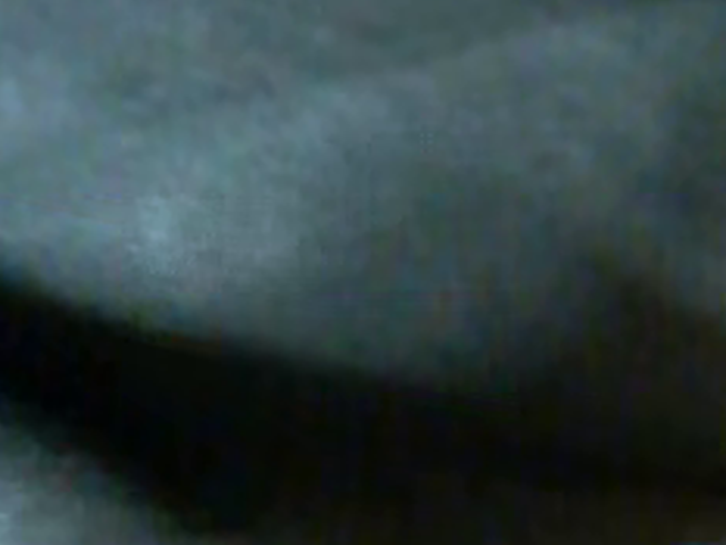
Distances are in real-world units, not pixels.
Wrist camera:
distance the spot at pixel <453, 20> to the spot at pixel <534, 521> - 1.7 in
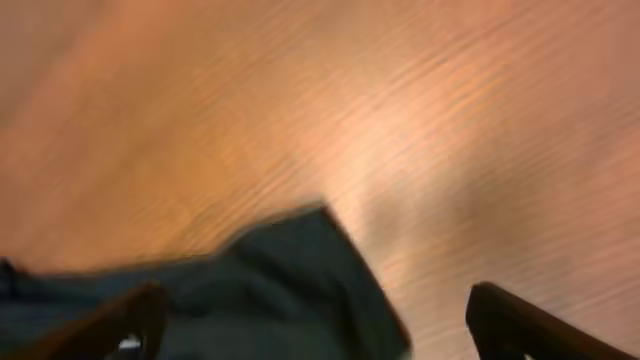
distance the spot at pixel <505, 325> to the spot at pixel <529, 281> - 7.3 in
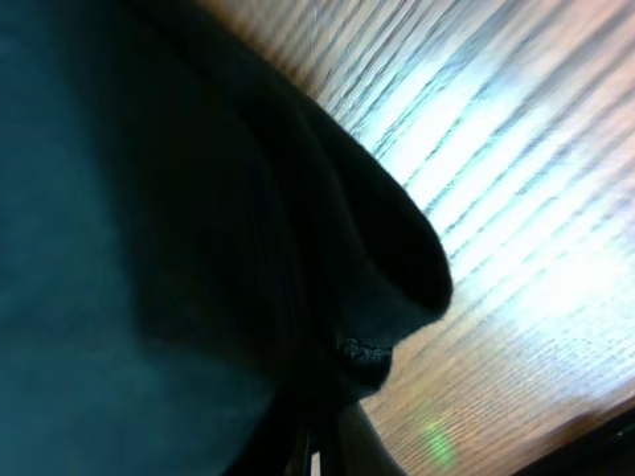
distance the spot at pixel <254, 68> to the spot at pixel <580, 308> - 5.5 in
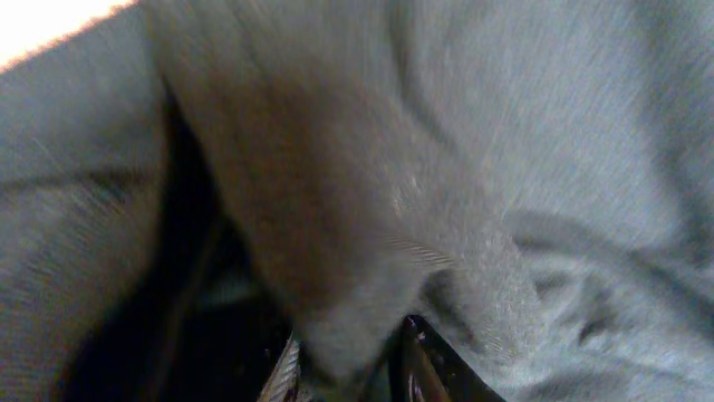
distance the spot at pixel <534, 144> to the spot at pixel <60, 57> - 5.7 in
